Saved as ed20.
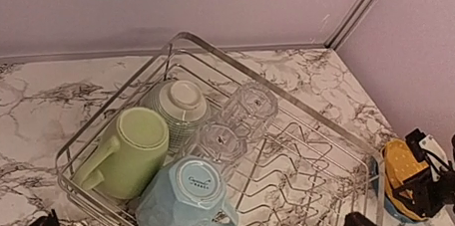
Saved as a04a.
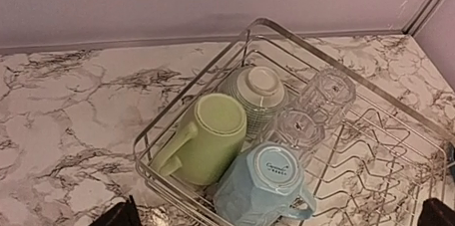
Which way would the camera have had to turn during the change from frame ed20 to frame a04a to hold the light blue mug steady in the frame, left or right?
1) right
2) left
1
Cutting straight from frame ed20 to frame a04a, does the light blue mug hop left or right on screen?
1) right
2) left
1
